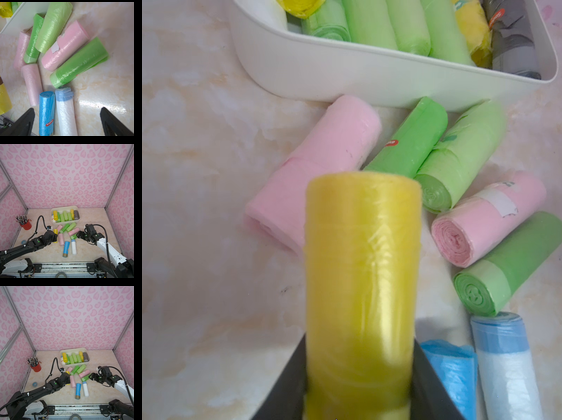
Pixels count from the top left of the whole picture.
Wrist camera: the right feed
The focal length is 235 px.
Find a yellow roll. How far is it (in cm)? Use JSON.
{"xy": [361, 254], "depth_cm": 6.3}
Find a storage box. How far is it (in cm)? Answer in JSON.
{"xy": [357, 72], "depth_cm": 20.2}
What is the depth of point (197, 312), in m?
0.165
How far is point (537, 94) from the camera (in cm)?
39.2
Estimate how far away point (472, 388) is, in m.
0.182
